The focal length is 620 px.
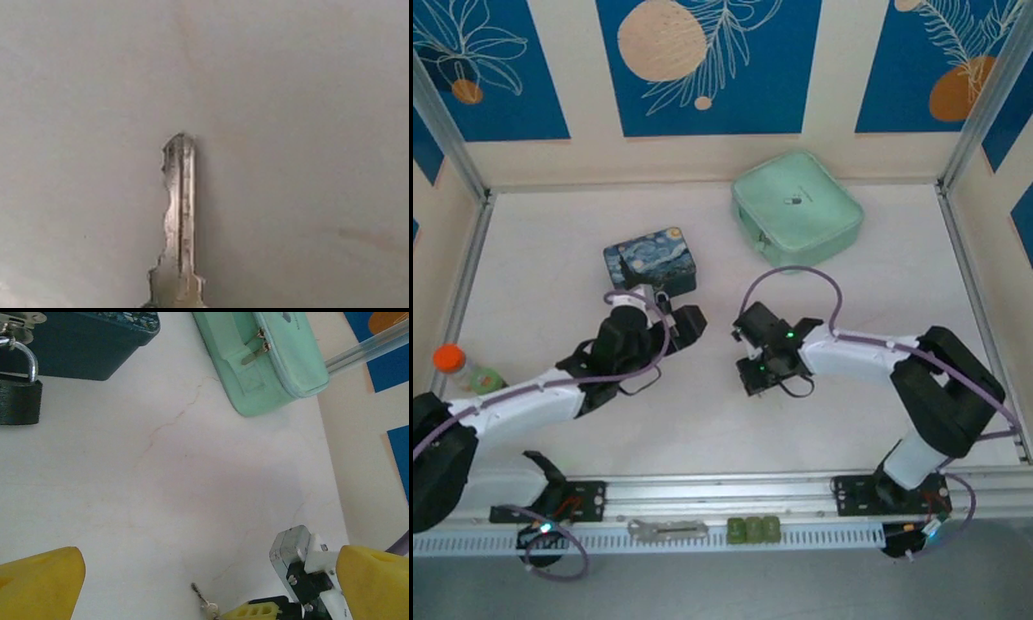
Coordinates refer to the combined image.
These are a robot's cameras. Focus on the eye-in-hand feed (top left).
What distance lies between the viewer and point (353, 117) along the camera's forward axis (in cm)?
9.0

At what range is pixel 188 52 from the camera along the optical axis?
9.2 cm

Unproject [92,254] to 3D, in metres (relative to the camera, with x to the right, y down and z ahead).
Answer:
(-0.018, 0.016, 0.096)

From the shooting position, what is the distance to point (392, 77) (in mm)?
89

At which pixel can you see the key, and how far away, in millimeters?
[177, 287], 89 millimeters

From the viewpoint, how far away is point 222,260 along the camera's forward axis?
0.308ft

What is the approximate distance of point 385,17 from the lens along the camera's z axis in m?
0.089

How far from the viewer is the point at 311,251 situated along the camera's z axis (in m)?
0.092

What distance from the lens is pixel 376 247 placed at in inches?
3.60

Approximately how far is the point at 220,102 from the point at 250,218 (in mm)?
18

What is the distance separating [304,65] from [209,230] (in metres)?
0.028

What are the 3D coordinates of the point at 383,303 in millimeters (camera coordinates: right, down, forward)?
(27, 22, 92)

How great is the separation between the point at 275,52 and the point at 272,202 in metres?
0.022

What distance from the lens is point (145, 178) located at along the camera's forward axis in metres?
0.094
